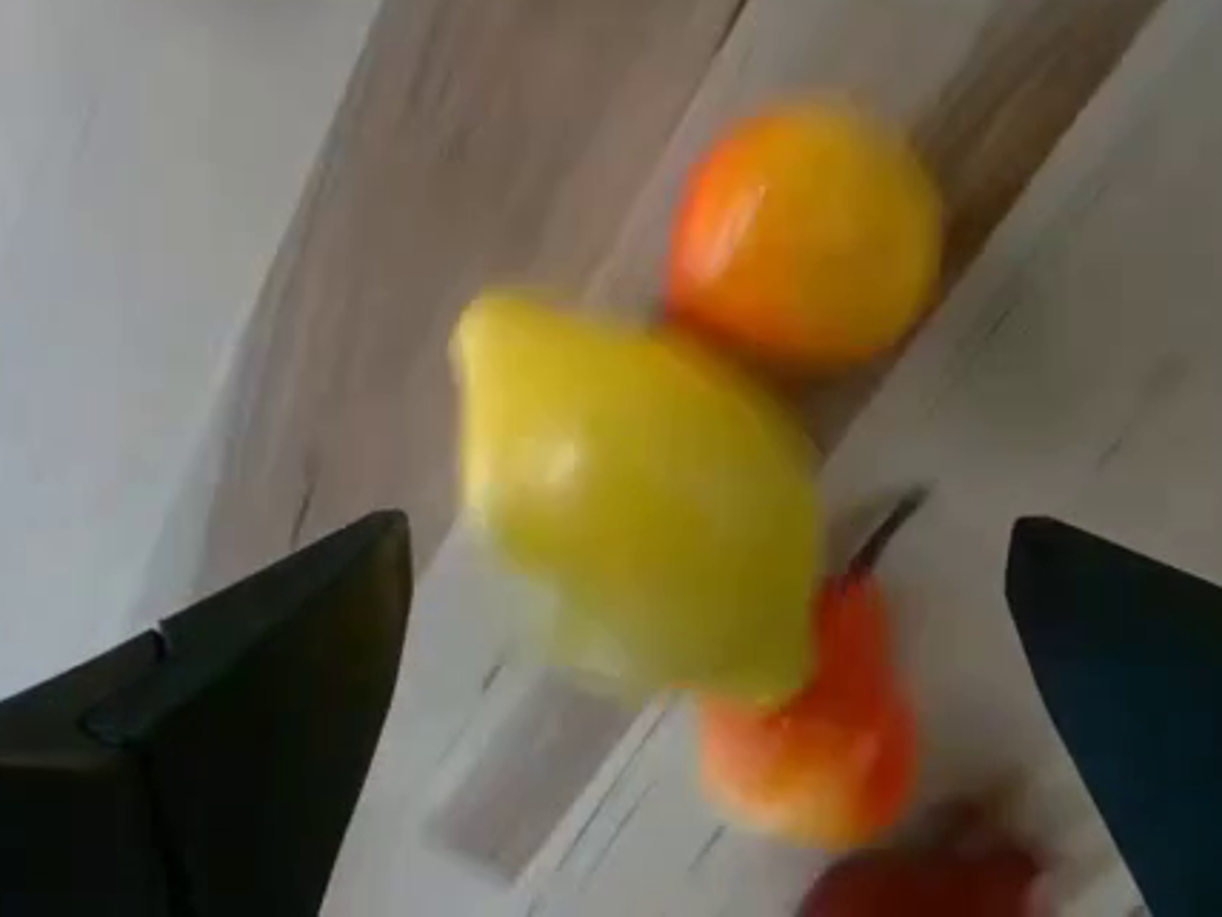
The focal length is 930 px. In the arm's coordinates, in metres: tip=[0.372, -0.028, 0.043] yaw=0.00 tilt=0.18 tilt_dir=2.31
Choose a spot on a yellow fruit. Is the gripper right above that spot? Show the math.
Yellow fruit: at (635, 507)
Going straight down, the gripper lands at: (711, 571)
Offset right in the picture ≈ -0.009 m
Offset up in the picture ≈ 0.008 m
Picture right, in the arm's axes = (cos(yaw), sin(yaw)) = (cos(0.00), sin(0.00)) = (1.000, 0.000)
Picture up, in the arm's axes = (-sin(yaw), cos(yaw)) = (0.000, 1.000)
Move = offset right × picture right + offset up × picture up = -0.009 × (1.000, 0.000) + 0.008 × (0.000, 1.000) = (-0.009, 0.008) m
Target = tip + move = (0.372, -0.028) + (-0.009, 0.008) = (0.363, -0.020) m
Length of the move = √((-0.009)² + 0.008²) = 0.012 m
Lined up (within 0.02 m)? 0.012 < 0.02, so yes
